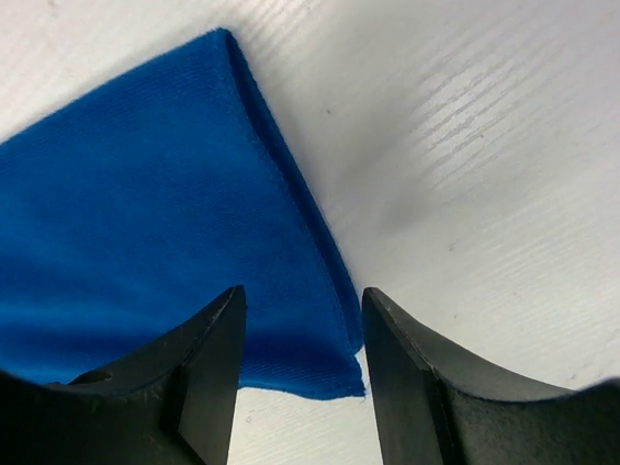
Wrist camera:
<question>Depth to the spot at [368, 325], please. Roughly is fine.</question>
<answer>0.15 meters</answer>
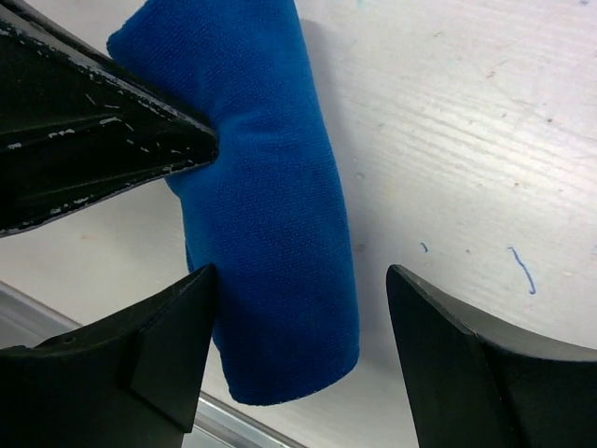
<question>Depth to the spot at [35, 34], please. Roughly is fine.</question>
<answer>0.10 meters</answer>
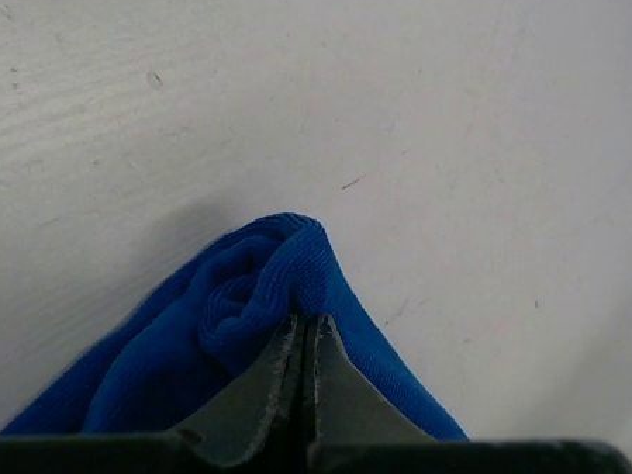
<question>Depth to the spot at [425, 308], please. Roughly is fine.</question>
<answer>0.24 meters</answer>
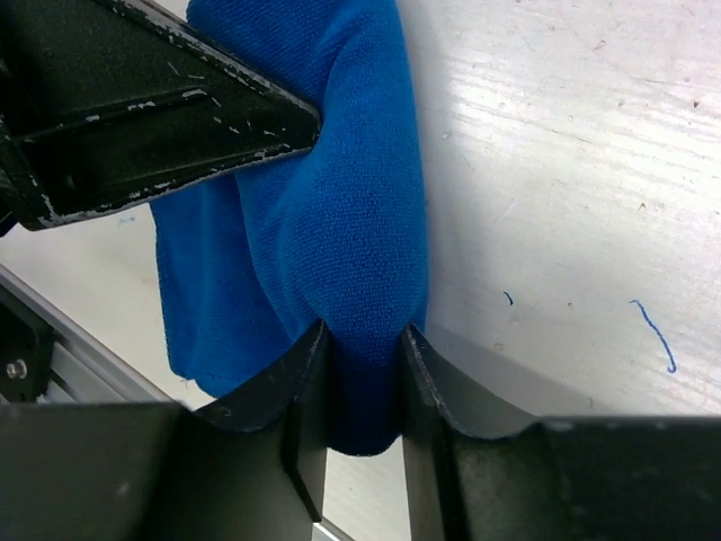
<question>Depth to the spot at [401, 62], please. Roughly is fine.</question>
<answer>0.14 meters</answer>
